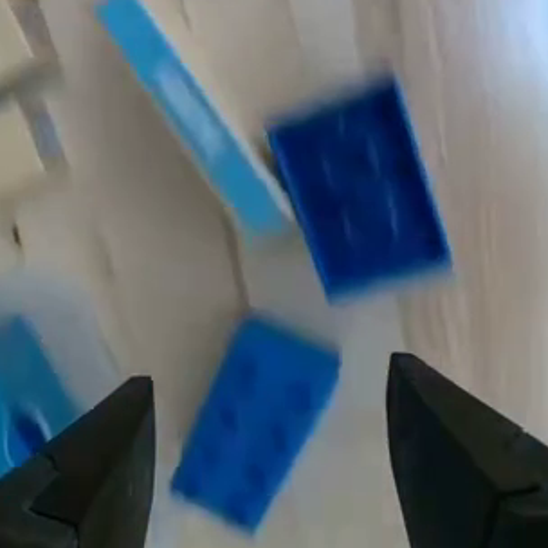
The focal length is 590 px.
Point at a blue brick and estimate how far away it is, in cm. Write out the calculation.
Pixel: (255, 419)
Edge pixels: (209, 511), (299, 332)
Size in pixels = sqrt((299 - 209)**2 + (511 - 332)**2) = 200 px
True size ~ 6.5 cm
Distance = focal length * true size / size in pixels = 590 * 6.5 / 200 = 19.2 cm
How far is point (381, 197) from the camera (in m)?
0.143
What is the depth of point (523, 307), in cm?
16.0
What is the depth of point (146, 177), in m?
0.184
